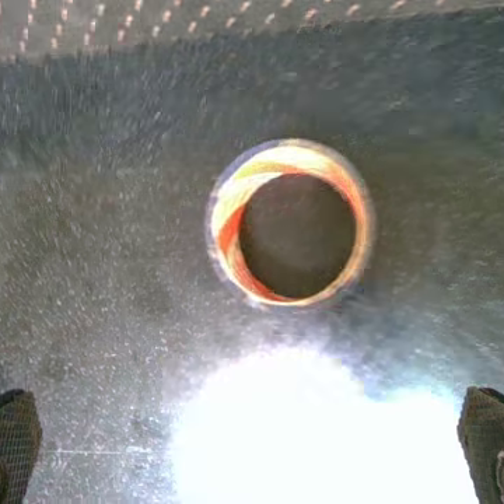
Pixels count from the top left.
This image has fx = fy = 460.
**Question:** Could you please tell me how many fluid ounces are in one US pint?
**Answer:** 16 US fluid ounces

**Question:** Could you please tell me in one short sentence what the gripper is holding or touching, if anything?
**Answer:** The gripper is not holding or touching anything.

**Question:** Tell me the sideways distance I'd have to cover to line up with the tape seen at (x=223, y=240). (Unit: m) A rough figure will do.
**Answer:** left: 0.02 m

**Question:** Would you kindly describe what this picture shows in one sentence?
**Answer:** A ring-shaped object that looks like a roll of tape, with an orange and yellow inner side, sits on a dark surface with a bright glare near it, between two gripper fingertips.

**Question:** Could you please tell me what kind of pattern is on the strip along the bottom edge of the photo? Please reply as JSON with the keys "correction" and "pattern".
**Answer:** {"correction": "The patterned strip is along the top edge of the photo, not the bottom.", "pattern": "rows of small pale dots or dashes"}

